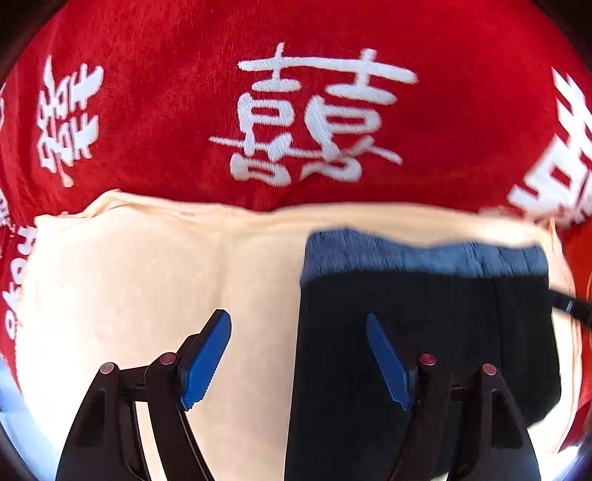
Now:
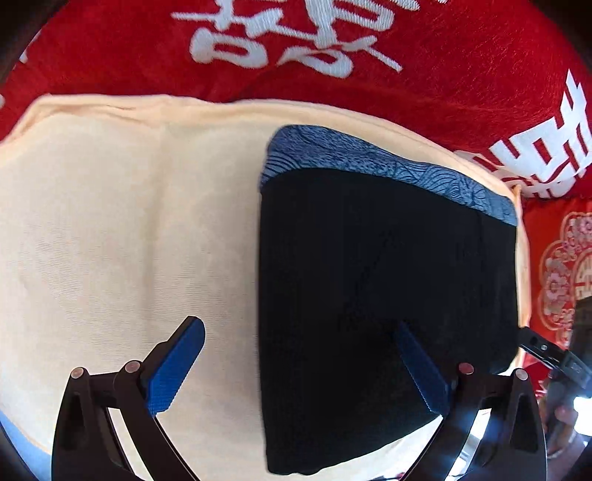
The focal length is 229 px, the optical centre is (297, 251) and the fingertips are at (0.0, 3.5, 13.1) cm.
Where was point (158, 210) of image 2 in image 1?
[219, 300]
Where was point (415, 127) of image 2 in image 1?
[433, 202]
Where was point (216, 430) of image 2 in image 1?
[252, 473]
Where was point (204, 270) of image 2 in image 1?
[255, 351]
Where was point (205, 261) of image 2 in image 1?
[257, 344]
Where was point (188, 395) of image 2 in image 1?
[234, 445]
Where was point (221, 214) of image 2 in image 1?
[269, 306]
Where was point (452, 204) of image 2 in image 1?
[463, 280]
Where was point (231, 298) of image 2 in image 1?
[277, 376]
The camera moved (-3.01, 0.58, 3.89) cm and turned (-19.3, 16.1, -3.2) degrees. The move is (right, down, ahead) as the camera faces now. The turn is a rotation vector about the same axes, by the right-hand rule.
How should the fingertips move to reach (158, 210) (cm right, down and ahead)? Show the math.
In image 1: (219, 300)
Lens distortion: too large to triangulate
Depth by eye ≈ 15.6 cm
Right of the camera ≈ -11.1 cm
Down from the camera ≈ -3.3 cm
From the fingertips = (right, down, depth) - fingertips = (-11.1, -3.3, 15.6) - (0.0, 3.5, 13.1) = (-11.1, -6.8, 2.5) cm
If I closed now, would that point be between the fingertips? no
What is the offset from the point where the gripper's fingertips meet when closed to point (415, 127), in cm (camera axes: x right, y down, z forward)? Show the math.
In image 1: (433, 202)
Lens distortion: too large to triangulate
Depth by eye ≈ 20.1 cm
Right of the camera ≈ 13.0 cm
Down from the camera ≈ -13.7 cm
From the fingertips = (right, down, depth) - fingertips = (13.0, -13.7, 20.1) - (0.0, 3.5, 13.1) = (13.0, -17.2, 7.0) cm
If I closed now, would that point be between the fingertips? no
